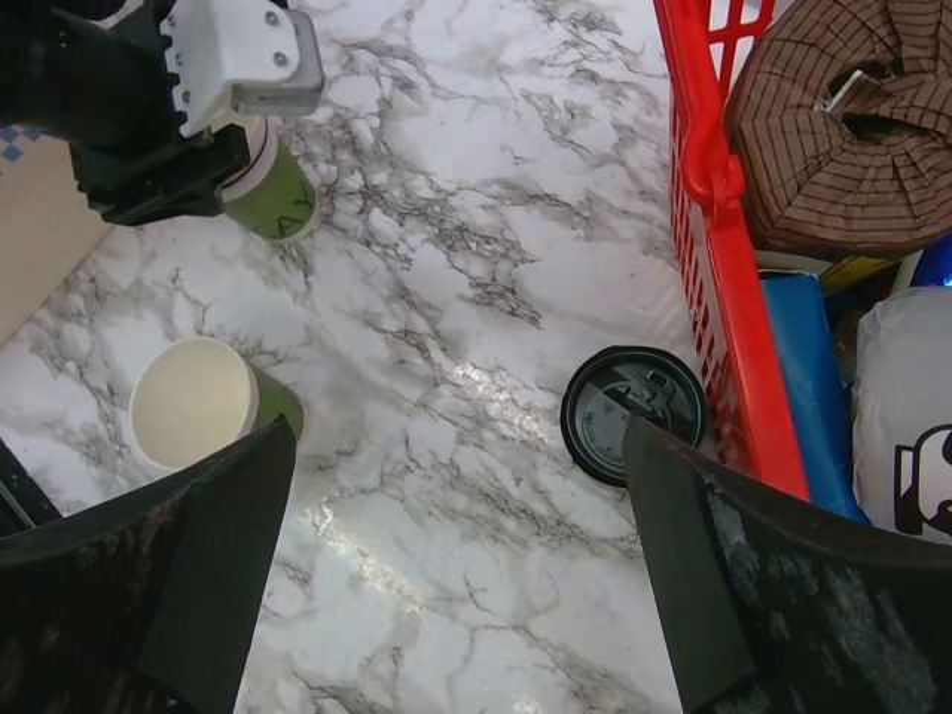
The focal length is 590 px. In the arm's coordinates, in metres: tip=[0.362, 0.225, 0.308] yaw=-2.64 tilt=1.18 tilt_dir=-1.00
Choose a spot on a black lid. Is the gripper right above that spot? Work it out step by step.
Black lid: at (643, 380)
Where the gripper would land: (542, 504)
Error right in the picture ~ 0.074 m
Error up in the picture ~ 0.079 m
Picture right, in the arm's axes = (cos(yaw), sin(yaw)) = (cos(-2.64), sin(-2.64)) = (-0.877, -0.481)
Picture up, in the arm's axes = (-sin(yaw), cos(yaw)) = (0.481, -0.877)
Move = error right * picture right + error up * picture up = 0.074 * (-0.877, -0.481) + 0.079 * (0.481, -0.877) = (-0.027, -0.105) m
Goal = tip + move = (0.362, 0.225) + (-0.027, -0.105) = (0.335, 0.120) m
Distance to move = sqrt((-0.027)**2 + (-0.105)**2) = 0.108 m
Lined up (within 0.02 m)? 0.108 >= 0.02, so no
